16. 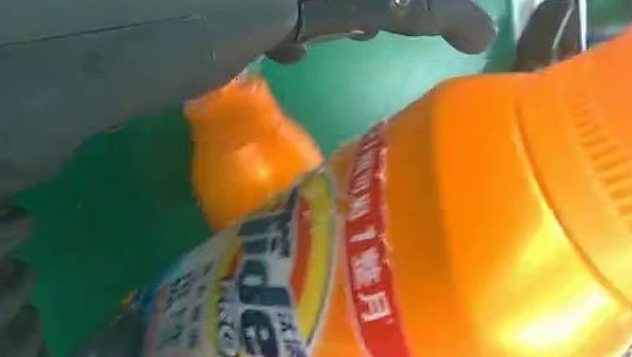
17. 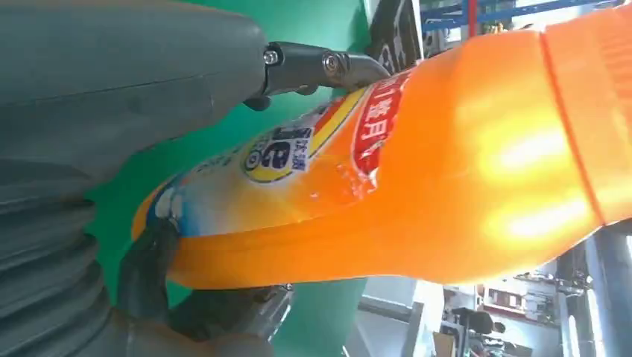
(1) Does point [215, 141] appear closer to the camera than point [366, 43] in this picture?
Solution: Yes
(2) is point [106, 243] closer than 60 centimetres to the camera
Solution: Yes
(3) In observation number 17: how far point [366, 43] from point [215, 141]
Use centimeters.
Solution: 54.2 centimetres
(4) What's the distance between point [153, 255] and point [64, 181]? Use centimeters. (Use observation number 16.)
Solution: 6.5 centimetres
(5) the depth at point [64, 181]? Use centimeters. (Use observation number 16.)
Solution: 25.6 centimetres
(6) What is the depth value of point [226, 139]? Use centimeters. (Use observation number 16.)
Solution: 27.5 centimetres
